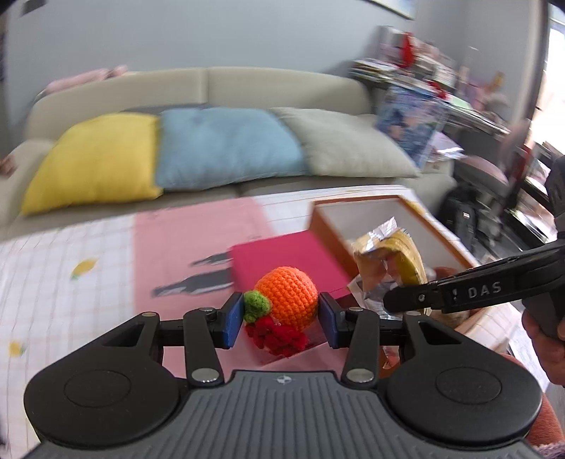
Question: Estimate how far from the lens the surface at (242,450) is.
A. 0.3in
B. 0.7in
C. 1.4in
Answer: C

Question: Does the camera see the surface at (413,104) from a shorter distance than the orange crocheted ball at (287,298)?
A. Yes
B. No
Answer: B

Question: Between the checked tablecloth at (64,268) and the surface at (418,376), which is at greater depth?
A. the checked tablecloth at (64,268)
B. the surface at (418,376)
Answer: A

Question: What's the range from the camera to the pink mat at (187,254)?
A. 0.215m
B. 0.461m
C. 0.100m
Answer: B

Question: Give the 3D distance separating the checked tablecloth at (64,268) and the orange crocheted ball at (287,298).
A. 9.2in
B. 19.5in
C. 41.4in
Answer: B

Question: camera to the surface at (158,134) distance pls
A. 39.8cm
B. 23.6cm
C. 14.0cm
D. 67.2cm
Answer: D

